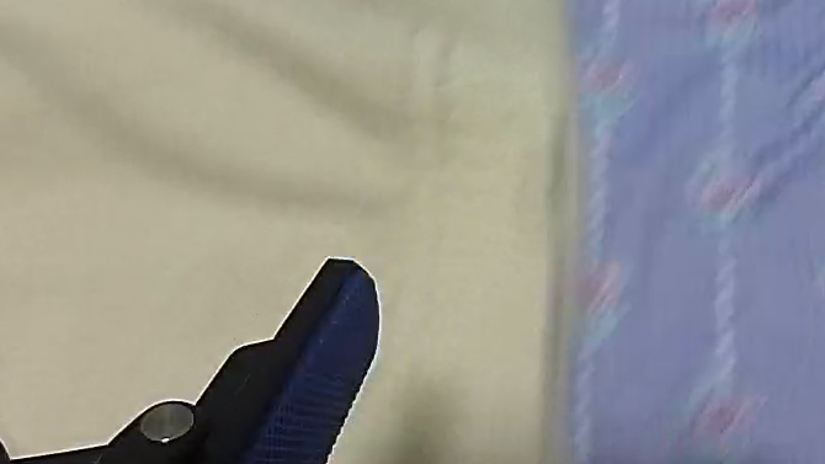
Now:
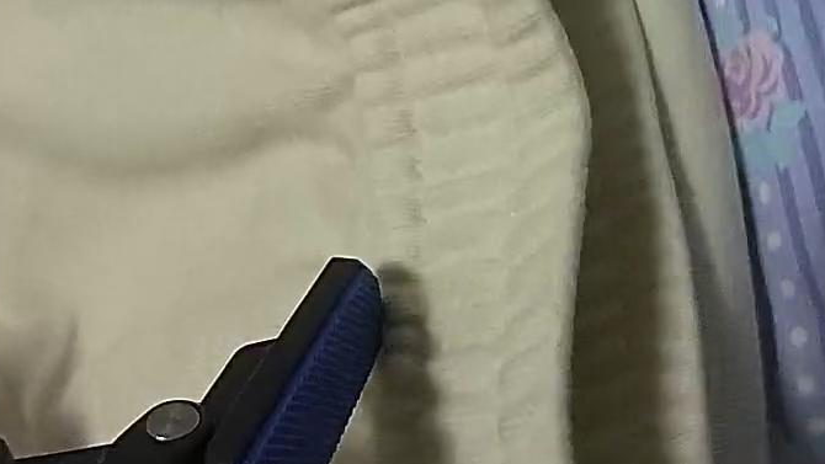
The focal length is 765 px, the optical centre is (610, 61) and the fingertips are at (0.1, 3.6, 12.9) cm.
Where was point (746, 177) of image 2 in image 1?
[577, 345]
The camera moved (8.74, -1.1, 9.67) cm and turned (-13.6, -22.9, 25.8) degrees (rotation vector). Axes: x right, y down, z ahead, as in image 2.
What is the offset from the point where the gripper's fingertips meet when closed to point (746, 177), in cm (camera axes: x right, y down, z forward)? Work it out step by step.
Same point in image 1: (577, 345)
Lens distortion: small
Corrected for the turn = (577, 345) rotated by (13.6, 22.9, -25.8) degrees = (973, 87)
Disparity in x = 973 − 746 = 227 px
Pixels from centre = 973 − 610 = 363 px
Depth = (focal length × move right − pixels from centre × move ahead) ÷ disparity = (765 × 8.74 − 363 × 9.67) ÷ 227 = (6686.1 − 3510.21) ÷ 227 = 3175.89 ÷ 227 = 14.0 cm
Right of the camera = (x − centre x) × depth ÷ focal length = (746 − 610) × 14.0 ÷ 765 = 2.5 cm
Down from the camera = (y − centre y) × depth ÷ focal length = (177 − 61) × 14.0 ÷ 765 = 2.1 cm
Offset = (right, down, depth) − fingertips = (2.5, 2.1, 14.0) − (0.1, 3.6, 12.9) = (2.4, -1.5, 1.1) cm
Is that point where the fingertips would close? maybe
